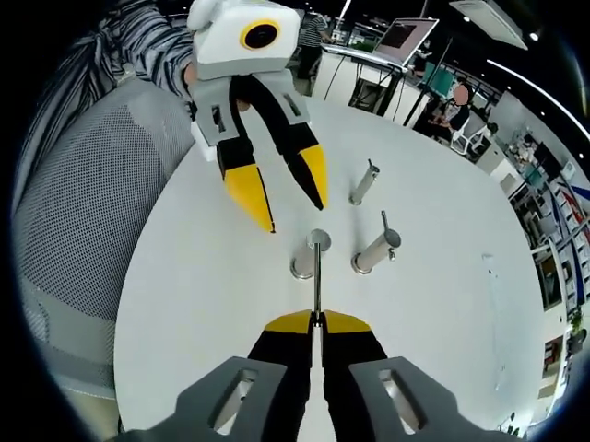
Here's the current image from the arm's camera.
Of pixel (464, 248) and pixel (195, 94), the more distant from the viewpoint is pixel (464, 248).
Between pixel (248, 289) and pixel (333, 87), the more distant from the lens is pixel (333, 87).
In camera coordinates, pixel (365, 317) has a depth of 7 inches.
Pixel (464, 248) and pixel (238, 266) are 15 inches apart.
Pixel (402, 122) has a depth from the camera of 66 inches.
